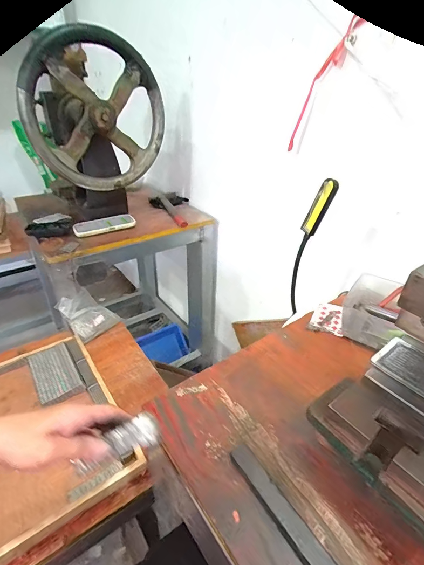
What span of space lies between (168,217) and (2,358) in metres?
0.592

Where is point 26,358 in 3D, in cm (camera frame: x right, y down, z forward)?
(-44.2, 18.1, 73.1)

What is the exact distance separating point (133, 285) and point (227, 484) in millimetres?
1958

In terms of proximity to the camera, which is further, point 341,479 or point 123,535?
point 123,535

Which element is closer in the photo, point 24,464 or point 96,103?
point 24,464

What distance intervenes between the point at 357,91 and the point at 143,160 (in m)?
0.570

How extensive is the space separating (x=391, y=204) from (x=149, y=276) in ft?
3.878

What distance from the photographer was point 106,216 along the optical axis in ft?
3.089

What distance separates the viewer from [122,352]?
79.1cm

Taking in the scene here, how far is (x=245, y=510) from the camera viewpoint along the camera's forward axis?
29.8 centimetres

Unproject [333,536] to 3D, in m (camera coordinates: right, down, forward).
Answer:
(0.113, 0.235, 0.285)

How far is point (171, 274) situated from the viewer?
1.538 metres

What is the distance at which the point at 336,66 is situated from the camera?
0.554 meters

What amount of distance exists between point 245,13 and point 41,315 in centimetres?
138.9

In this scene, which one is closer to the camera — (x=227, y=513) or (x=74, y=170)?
(x=227, y=513)

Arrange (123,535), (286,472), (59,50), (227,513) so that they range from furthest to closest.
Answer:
(123,535), (59,50), (286,472), (227,513)

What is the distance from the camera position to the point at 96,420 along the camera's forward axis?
306 millimetres

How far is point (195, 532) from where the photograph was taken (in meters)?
0.384

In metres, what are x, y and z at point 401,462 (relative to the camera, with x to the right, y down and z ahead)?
(0.151, 0.144, 0.245)

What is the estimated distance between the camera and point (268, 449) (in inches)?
13.90

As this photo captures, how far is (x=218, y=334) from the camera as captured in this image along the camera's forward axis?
1240 mm

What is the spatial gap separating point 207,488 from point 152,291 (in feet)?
4.325

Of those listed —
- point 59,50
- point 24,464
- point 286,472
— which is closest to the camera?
point 24,464
